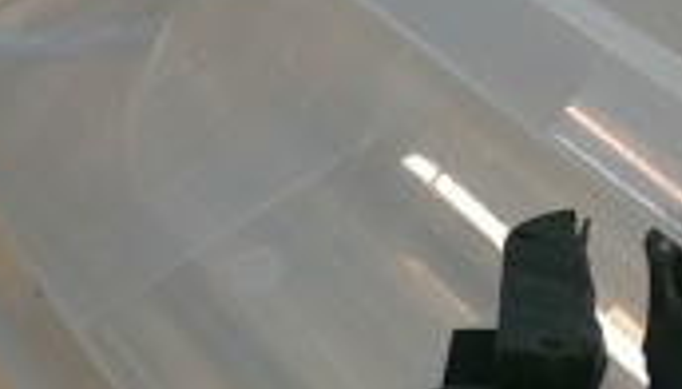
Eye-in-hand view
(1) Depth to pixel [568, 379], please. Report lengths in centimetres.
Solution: 7.8cm
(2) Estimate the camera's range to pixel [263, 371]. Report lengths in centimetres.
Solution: 34.2cm
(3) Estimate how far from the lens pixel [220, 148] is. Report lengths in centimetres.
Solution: 41.8cm
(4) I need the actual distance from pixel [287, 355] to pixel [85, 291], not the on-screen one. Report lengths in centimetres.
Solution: 8.8cm
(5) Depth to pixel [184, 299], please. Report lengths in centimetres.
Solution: 36.7cm
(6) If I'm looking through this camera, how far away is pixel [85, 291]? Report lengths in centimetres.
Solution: 37.4cm
